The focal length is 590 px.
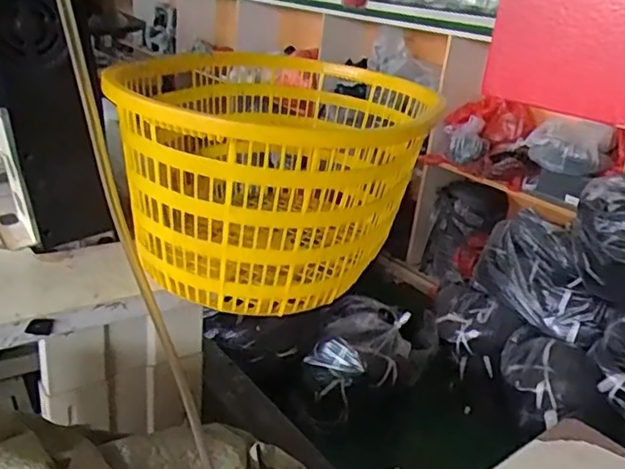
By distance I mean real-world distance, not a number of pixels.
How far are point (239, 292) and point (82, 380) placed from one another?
370mm

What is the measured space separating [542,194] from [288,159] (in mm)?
1751

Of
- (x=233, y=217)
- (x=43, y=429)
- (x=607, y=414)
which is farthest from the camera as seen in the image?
(x=607, y=414)

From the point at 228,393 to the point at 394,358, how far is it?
49.4 centimetres

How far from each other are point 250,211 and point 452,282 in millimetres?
1511

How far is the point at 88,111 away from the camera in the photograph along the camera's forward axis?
437 mm

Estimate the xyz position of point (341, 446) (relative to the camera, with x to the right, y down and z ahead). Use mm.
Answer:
(89, 646, 1799)

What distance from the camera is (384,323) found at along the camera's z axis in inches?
76.71

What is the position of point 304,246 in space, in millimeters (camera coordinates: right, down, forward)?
(-10, 16, 792)

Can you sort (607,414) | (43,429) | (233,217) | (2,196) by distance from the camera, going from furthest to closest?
1. (607,414)
2. (2,196)
3. (43,429)
4. (233,217)

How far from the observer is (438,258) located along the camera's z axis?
8.688 feet

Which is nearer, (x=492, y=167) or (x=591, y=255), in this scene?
(x=591, y=255)

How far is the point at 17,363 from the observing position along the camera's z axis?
5.648ft

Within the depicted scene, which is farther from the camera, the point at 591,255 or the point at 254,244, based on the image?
the point at 591,255

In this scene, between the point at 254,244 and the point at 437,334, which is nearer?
the point at 254,244

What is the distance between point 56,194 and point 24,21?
0.317 metres

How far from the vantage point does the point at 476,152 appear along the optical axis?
2418 mm

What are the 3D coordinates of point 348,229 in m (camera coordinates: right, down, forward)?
(0.050, -0.007, 0.828)

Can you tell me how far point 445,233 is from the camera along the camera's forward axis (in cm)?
260.4

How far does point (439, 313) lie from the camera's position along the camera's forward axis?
198.4cm

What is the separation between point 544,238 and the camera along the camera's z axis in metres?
1.868

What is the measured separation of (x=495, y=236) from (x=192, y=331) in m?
1.305

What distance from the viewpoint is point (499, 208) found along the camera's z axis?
245.0cm
